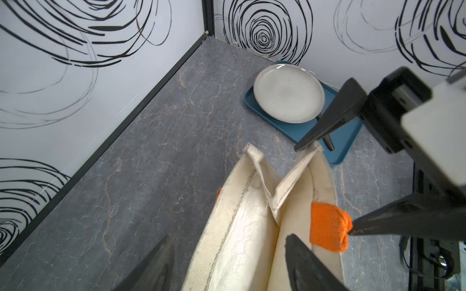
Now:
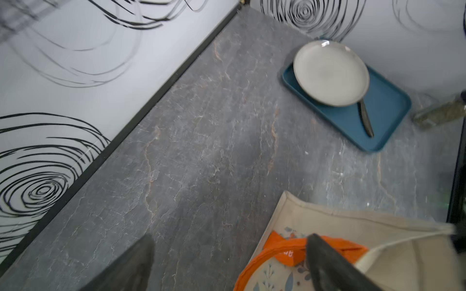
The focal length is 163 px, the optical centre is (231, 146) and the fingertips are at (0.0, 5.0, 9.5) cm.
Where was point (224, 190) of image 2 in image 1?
[188, 218]
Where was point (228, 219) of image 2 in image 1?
[192, 250]
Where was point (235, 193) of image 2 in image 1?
[200, 220]
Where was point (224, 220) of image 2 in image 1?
[188, 252]
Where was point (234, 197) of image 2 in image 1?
[198, 225]
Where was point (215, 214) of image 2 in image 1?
[178, 246]
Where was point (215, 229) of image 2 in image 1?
[179, 263]
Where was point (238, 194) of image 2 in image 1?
[202, 221]
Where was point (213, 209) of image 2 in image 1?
[177, 240]
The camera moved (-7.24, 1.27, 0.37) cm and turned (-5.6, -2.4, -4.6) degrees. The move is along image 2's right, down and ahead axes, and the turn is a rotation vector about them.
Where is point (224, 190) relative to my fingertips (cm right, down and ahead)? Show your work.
Same point in image 1: (188, 218)
Lens distortion: small
With the camera's turn undone = (188, 218) rotated by (5.6, 2.4, 4.6) degrees = (192, 196)
Disparity in x = 192 - 224 = -32 px
Pixels from centre = 192 - 231 = -39 px
Depth = (focal length · move right - pixels from centre · move ahead) / disparity = (163 · (-7.24) - (-39) · 0.37) / (-32) = (-1180.12 - (-14.43)) / (-32) = -1165.69 / (-32) = 36.4 cm
Right of the camera ≈ -1.5 cm
Down from the camera ≈ 9.1 cm
From the fingertips = (right, down, depth) - fingertips = (-1.5, 9.1, 36.4) - (0.0, 5.0, 9.5) = (-1.5, 4.1, 26.9) cm
Would the fingertips close on that exact spot? no
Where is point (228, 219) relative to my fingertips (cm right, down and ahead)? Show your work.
Same point in image 1: (192, 250)
Lens distortion: small
With the camera's turn undone = (192, 250) rotated by (5.6, 2.4, 4.6) degrees = (194, 225)
Disparity in x = 194 - 228 = -34 px
Pixels from centre = 194 - 231 = -37 px
Depth = (focal length · move right - pixels from centre · move ahead) / disparity = (163 · (-7.24) - (-37) · 0.37) / (-34) = (-1180.12 - (-13.69)) / (-34) = -1166.43 / (-34) = 34.3 cm
Right of the camera ≈ -0.6 cm
Down from the camera ≈ 14.3 cm
From the fingertips = (right, down, depth) - fingertips = (-0.6, 14.3, 34.3) - (0.0, 5.0, 9.5) = (-0.6, 9.3, 24.8) cm
Would the fingertips close on that exact spot? no
